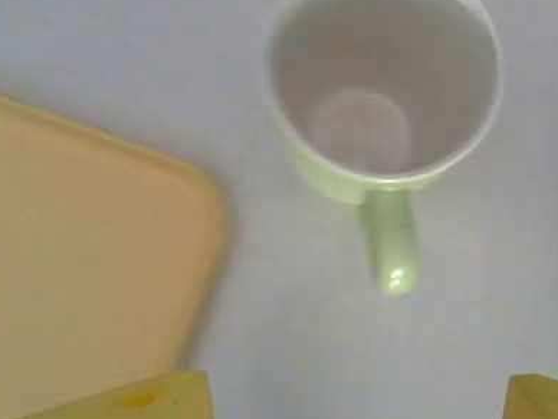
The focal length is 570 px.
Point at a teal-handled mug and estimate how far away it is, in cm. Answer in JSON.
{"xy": [416, 74], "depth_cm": 21.6}
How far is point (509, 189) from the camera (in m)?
0.289
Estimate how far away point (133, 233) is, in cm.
26.8
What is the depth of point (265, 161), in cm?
28.2
